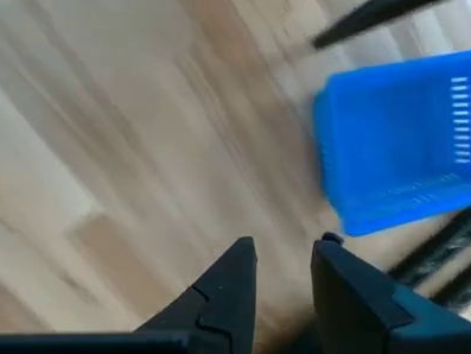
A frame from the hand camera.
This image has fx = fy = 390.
Q: So is the blue table basket at (x=420, y=138) left of the fingers, or right of them?
A. right
B. left
A: A.
Q: How far must you still advance to be level with the blue table basket at (x=420, y=138)?
A. 0.126 m
B. 0.238 m
A: B.
